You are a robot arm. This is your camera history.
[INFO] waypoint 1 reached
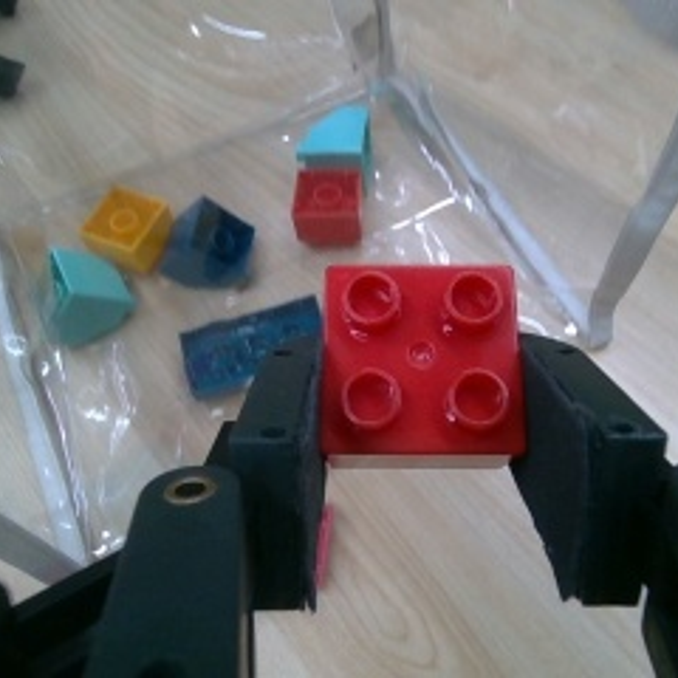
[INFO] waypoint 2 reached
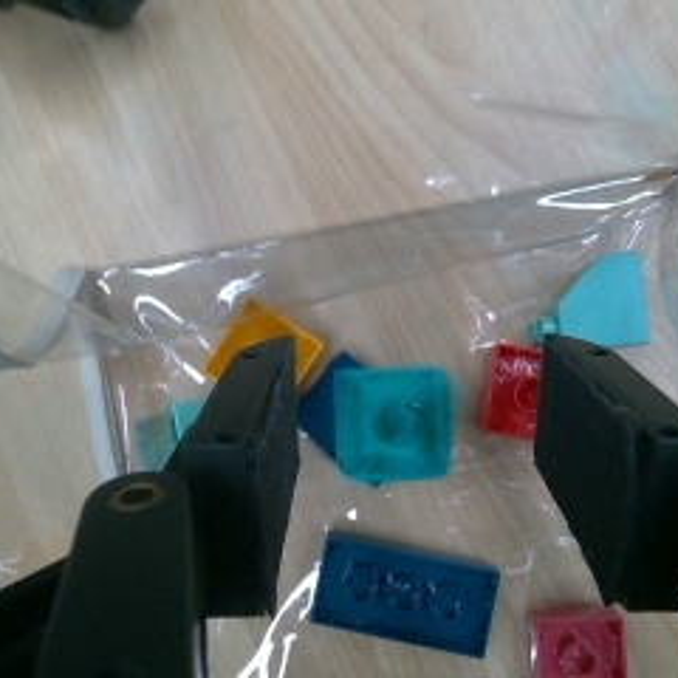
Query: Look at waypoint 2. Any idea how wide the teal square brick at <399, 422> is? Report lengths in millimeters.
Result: 41 millimetres
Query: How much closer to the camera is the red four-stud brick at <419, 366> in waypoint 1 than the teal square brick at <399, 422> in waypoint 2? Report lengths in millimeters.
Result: 113 millimetres
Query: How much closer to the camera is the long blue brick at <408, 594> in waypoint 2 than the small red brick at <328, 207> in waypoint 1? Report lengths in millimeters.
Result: 69 millimetres
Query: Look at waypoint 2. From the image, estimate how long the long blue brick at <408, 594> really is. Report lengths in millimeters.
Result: 63 millimetres
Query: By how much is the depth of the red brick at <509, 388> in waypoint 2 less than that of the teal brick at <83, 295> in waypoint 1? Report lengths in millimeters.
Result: 51 millimetres
